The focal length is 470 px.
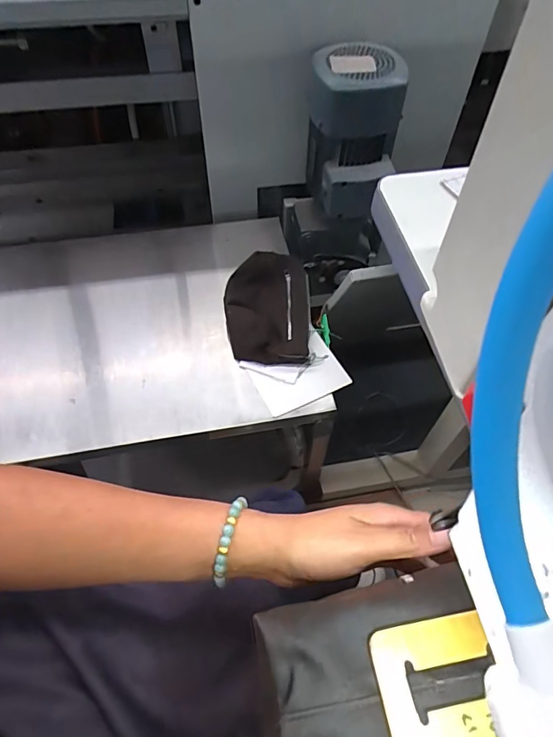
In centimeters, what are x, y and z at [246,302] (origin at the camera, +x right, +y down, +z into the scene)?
(-5.0, -11.0, 76.9)

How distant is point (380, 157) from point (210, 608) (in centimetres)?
72.3

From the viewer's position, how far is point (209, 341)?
77.8 cm

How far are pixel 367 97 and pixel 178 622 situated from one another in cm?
76.0

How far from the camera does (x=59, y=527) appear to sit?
31.8 centimetres

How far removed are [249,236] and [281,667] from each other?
812 mm

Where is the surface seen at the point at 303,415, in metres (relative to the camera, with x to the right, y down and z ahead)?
(0.040, 0.072, 0.703)

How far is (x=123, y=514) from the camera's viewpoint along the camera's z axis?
1.058 ft

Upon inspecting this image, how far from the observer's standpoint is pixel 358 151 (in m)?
0.761

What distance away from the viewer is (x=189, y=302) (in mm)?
811

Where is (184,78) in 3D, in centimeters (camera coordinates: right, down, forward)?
(-16.5, -52.0, 83.3)

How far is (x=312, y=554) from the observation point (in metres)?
0.291

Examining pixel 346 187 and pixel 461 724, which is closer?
pixel 461 724

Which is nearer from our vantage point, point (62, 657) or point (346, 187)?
point (62, 657)

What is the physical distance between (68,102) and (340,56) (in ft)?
1.618

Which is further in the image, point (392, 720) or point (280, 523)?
point (280, 523)

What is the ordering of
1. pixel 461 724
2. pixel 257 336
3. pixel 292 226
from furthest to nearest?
1. pixel 292 226
2. pixel 257 336
3. pixel 461 724

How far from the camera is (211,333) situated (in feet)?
2.557

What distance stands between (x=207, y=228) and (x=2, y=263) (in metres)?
0.424

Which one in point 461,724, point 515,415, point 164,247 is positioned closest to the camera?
point 515,415

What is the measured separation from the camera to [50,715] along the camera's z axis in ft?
1.120

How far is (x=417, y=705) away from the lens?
0.666 ft

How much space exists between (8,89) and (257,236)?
0.504 meters
